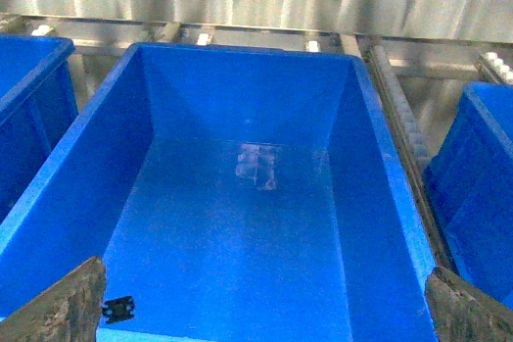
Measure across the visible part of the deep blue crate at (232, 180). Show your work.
Physical span ≈ 35.0 cm
Opposite edges: (7, 218), (427, 243)
Span in the image = √((427 − 7)² + (243 − 218)²) = 421 px
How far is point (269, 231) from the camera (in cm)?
55.5
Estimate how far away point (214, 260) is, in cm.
51.4
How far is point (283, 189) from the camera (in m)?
0.627
